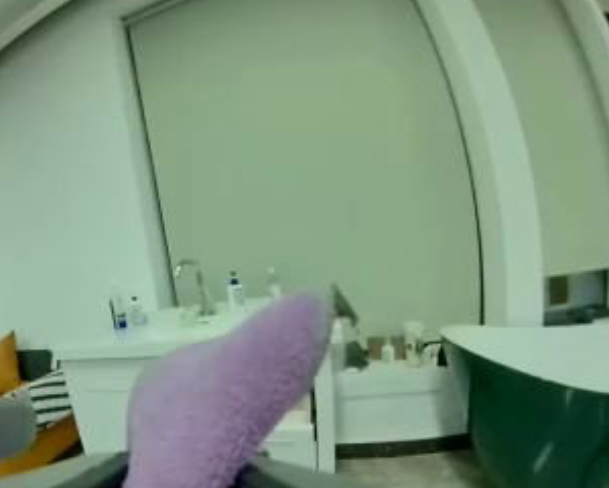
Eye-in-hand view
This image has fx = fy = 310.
(1) Of the two, the point at (80, 289) and the purple fluffy cloth located at (197, 446), which is closest to the camera?
Solution: purple fluffy cloth located at (197, 446)
(2) depth from camera for the point at (451, 184)
Answer in metres. No need to be exact. Just the number.
Solution: 1.5
(3) More than 0.8 m between the camera and the point at (218, 149)? Yes or no?
Solution: Yes.
(4) What distance is the point at (248, 236) from the camera at? Answer in metres. No need to be exact. Just the number.
Solution: 1.5
